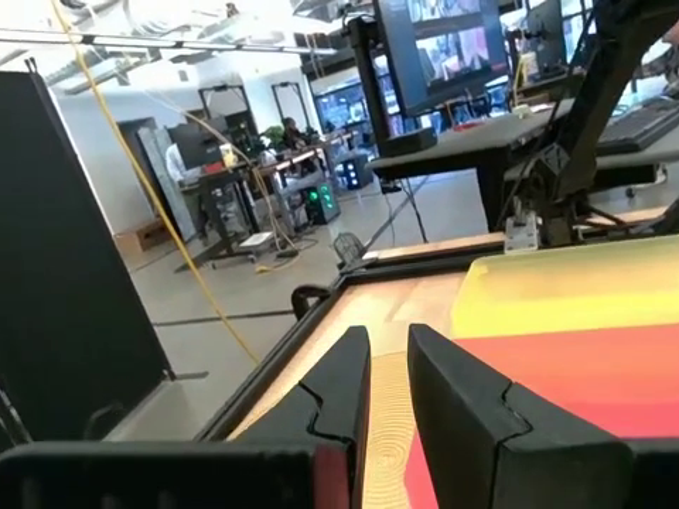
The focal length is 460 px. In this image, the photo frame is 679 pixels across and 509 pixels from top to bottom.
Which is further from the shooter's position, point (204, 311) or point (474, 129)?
point (204, 311)

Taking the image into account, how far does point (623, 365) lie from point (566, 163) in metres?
0.333

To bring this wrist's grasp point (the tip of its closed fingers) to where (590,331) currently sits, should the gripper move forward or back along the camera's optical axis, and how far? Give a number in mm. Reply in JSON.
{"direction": "forward", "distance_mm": 269}

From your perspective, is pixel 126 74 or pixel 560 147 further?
pixel 126 74

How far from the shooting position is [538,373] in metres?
0.400

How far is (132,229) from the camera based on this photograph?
528.2 centimetres

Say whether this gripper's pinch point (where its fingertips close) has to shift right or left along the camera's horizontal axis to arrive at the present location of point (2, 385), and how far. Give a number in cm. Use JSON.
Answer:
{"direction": "left", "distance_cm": 139.6}

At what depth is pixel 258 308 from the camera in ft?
11.066

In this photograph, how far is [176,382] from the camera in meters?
2.693

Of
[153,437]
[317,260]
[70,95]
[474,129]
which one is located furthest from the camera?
[70,95]

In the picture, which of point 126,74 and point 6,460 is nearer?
point 6,460

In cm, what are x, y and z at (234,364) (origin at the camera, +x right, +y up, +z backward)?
(-62.4, -64.7, -269.8)

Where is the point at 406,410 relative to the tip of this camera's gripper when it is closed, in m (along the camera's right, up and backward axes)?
(0.057, -0.137, -0.348)

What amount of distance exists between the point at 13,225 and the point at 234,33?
387.4 cm

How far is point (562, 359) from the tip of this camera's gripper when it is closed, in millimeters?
342

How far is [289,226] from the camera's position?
4.878 metres

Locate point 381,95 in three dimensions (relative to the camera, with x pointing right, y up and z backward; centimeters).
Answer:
(11.5, 44.2, -127.6)

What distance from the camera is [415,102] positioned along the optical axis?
120.1cm

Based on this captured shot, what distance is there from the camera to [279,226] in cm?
475.4

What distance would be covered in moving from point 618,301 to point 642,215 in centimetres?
28.3

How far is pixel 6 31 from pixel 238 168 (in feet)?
6.946

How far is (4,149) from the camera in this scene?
208.2 cm

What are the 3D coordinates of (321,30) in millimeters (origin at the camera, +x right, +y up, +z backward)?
(-207, 2577, -5275)

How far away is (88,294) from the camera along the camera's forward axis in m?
2.347

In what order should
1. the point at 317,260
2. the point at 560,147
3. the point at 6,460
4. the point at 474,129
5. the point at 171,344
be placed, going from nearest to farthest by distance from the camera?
the point at 6,460, the point at 560,147, the point at 474,129, the point at 171,344, the point at 317,260

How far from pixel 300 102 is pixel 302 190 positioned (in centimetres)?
118.4

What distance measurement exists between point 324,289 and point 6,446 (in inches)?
71.42
